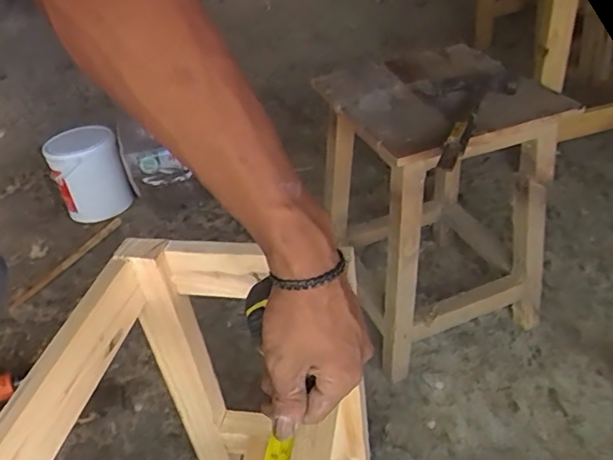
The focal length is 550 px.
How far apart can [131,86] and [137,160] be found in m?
1.115

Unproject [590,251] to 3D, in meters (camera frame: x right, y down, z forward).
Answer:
(0.670, 0.051, 1.295)

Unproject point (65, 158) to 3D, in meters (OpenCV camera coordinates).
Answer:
(-0.596, -0.177, 1.358)

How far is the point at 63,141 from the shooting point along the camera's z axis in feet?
4.616

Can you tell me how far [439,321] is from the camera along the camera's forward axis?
944 millimetres

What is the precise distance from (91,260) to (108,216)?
197mm

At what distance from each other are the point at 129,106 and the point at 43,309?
1039mm

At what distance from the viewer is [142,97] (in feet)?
1.014

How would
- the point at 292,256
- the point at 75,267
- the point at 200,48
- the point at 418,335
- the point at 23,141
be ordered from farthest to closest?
the point at 23,141 > the point at 75,267 > the point at 418,335 > the point at 292,256 > the point at 200,48

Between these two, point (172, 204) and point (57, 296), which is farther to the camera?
point (172, 204)

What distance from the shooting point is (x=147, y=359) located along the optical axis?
1.050m

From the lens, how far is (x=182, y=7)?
0.302 meters

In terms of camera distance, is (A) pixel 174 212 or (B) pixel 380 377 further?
(A) pixel 174 212

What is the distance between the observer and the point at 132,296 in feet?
2.011

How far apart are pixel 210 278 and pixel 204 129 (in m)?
0.322

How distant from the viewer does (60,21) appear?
296 mm

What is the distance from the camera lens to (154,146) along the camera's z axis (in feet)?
4.465

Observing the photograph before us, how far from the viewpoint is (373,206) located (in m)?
1.510

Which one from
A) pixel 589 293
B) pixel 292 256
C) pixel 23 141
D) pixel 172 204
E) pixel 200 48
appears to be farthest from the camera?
pixel 23 141

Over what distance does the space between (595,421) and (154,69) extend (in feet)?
3.004

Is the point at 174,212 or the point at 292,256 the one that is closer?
the point at 292,256

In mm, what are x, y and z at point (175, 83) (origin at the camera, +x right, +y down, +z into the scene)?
(-72, -81, 305)

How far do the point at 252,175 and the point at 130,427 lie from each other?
758mm
